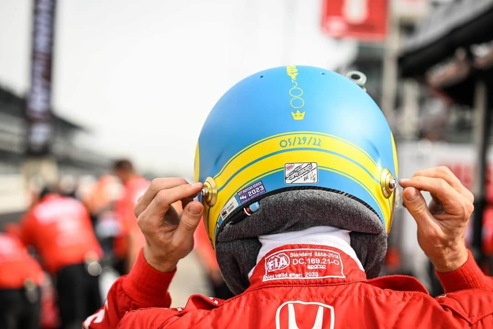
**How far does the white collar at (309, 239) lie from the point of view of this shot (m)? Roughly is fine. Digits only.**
0.85

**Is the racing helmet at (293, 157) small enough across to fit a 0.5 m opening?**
yes

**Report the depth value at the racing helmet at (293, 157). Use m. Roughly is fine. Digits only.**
0.88

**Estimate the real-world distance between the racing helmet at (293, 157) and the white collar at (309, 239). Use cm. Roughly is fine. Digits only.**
10

